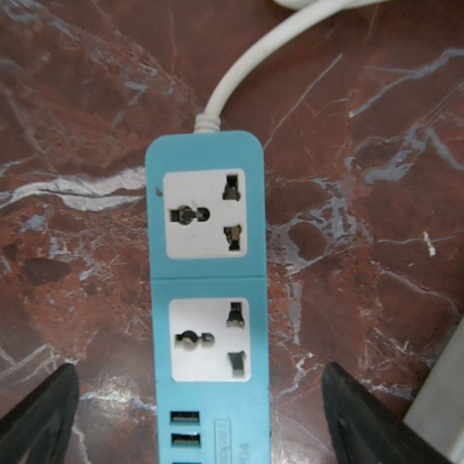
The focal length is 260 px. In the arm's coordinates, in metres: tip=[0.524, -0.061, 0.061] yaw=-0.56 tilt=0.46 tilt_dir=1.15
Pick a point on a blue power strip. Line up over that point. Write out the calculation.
Blue power strip: at (212, 416)
Spot straight below the gripper: (200, 354)
Offset right in the image ≈ 0.005 m
Offset up in the image ≈ -0.025 m
Image right, in the arm's axes = (cos(yaw), sin(yaw)) = (cos(-0.56), sin(-0.56)) = (0.847, -0.531)
Image up, in the arm's axes = (-sin(yaw), cos(yaw)) = (0.531, 0.847)
Move = offset right × image right + offset up × image up = 0.005 × (0.847, -0.531) + (-0.025) × (0.531, 0.847) = (-0.009, -0.024) m
Goal = tip + move = (0.524, -0.061) + (-0.009, -0.024) = (0.515, -0.085) m
Length of the move = √((-0.009)² + (-0.024)²) = 0.026 m
Lined up before the move (within 0.02 m)? 0.026 ≥ 0.02, so no
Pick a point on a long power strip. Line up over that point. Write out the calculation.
Long power strip: at (205, 169)
Spot straight below the gripper: (200, 354)
Offset right in the image ≈ 0.003 m
Offset up in the image ≈ 0.075 m
Image right, in the arm's axes = (cos(yaw), sin(yaw)) = (cos(-0.56), sin(-0.56)) = (0.847, -0.531)
Image up, in the arm's axes = (-sin(yaw), cos(yaw)) = (0.531, 0.847)
Move = offset right × image right + offset up × image up = 0.003 × (0.847, -0.531) + 0.075 × (0.531, 0.847) = (0.042, 0.062) m
Goal = tip + move = (0.524, -0.061) + (0.042, 0.062) = (0.566, 0.001) m
Length of the move = √(0.042² + 0.062²) = 0.075 m
Lined up before the move (within 0.02 m)? 0.075 ≥ 0.02, so no
